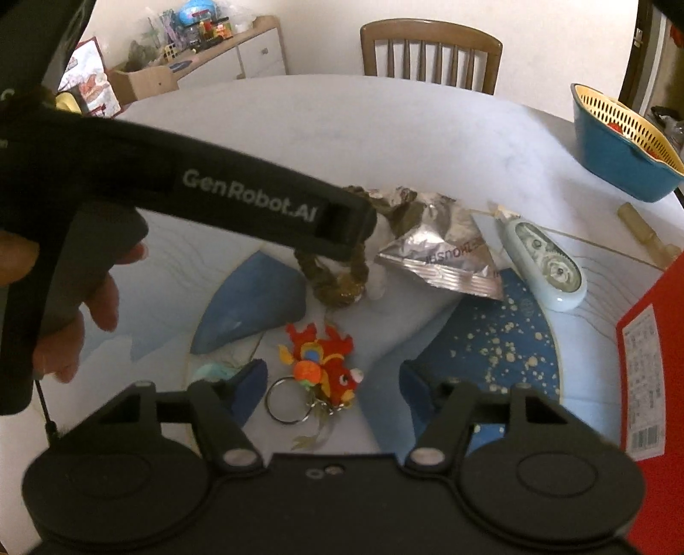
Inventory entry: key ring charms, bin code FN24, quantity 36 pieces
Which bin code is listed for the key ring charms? The key ring charms are listed under bin code FN24.
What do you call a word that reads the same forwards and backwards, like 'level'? A word that reads the same in both directions is called a palindrome.
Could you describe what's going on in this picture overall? A hand holds a black device over a round, pale table with a blue pattern, while black gripper parts fill the bottom of the view. Several small items are spread across the table, including a bright red figure on a key ring and a shiny packet. Behind it are a wooden chair and a cluttered white cabinet against the wall.
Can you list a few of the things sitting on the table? Colorful keychain, silvery packet, blue basket, red box
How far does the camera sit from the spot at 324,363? 17.3 centimeters.
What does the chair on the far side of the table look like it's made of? The chair appears to be made of brown wood.
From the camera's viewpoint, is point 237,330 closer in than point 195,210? No.
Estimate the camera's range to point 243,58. 76.3 centimeters.
